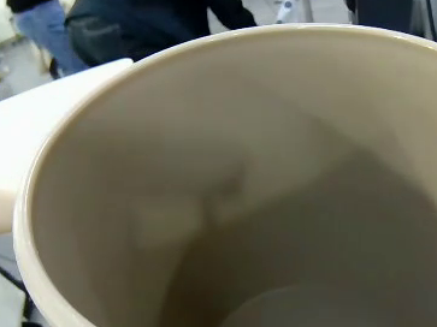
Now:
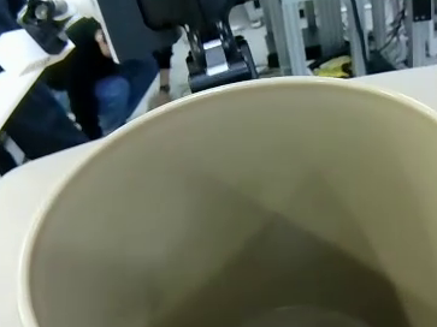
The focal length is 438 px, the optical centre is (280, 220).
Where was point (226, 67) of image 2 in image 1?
hidden
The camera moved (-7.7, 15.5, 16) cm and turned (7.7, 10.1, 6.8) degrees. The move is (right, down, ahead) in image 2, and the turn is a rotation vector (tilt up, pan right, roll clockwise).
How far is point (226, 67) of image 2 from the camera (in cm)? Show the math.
Same point in image 1: hidden, so can't triangulate
Estimated depth ≈ 21.1 cm
